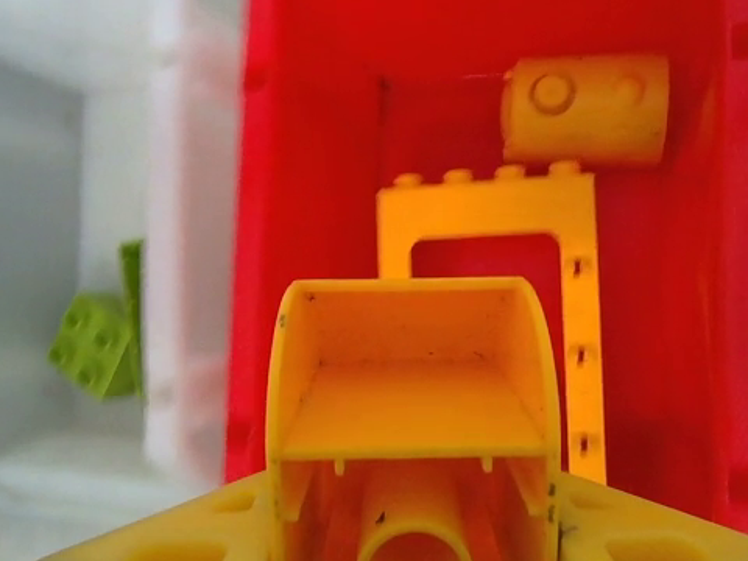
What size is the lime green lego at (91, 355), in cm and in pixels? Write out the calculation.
True size ≈ 3.8 cm
Edges: (91, 293), (91, 393)
Size in pixels = 393 - 293 = 100 px
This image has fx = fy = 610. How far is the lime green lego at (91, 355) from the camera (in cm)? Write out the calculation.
Depth = focal length · true size / size in pixels = 610 · 3.8 / 100 = 23.2 cm
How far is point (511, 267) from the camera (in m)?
0.20
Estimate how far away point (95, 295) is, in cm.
24.1
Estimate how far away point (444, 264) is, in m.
0.20
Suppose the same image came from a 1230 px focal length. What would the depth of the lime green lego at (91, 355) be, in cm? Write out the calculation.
Depth = focal length · true size / size in pixels = 1230 · 3.8 / 100 = 46.7 cm
